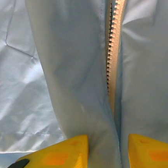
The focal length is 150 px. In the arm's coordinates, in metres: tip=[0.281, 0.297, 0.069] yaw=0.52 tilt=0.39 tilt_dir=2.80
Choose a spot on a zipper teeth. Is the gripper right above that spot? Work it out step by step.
Zipper teeth: at (112, 49)
Going straight down, the gripper lands at: (112, 133)
Offset right in the picture: about -0.005 m
Offset up in the picture: about 0.058 m
Picture right, in the arm's axes = (cos(yaw), sin(yaw)) = (cos(0.52), sin(0.52)) = (0.868, 0.497)
Picture up, in the arm's axes = (-sin(yaw), cos(yaw)) = (-0.497, 0.868)
Move = offset right * picture right + offset up * picture up = -0.005 * (0.868, 0.497) + 0.058 * (-0.497, 0.868) = (-0.033, 0.048) m
Goal = tip + move = (0.281, 0.297) + (-0.033, 0.048) = (0.248, 0.345) m
Length of the move = sqrt((-0.033)^2 + 0.048^2) = 0.058 m
Lined up (within 0.02 m)? 0.058 >= 0.02, so no
